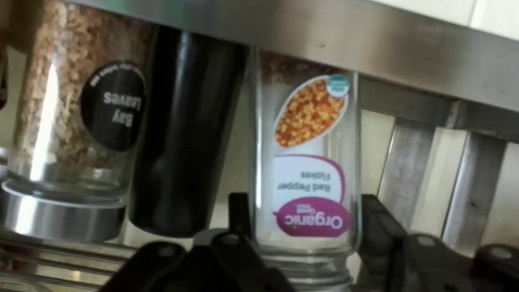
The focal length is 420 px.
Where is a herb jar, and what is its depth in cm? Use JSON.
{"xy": [84, 91], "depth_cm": 13.5}
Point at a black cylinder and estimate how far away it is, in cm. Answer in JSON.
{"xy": [197, 60], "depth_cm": 15.5}
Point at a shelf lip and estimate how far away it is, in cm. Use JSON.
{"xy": [228, 2], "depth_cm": 13.6}
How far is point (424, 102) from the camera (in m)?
0.234
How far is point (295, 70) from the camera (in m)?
0.155
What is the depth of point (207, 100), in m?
0.160
